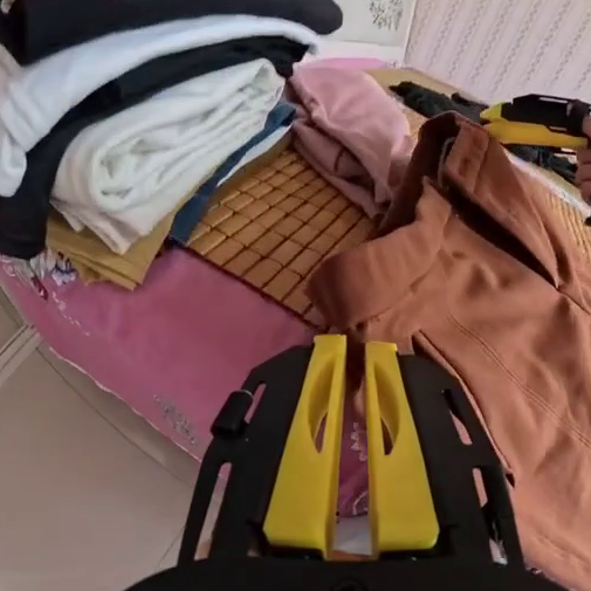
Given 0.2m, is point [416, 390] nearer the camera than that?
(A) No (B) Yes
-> B
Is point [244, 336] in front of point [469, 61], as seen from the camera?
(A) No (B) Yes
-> B
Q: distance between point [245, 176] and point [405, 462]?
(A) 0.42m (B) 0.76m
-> A
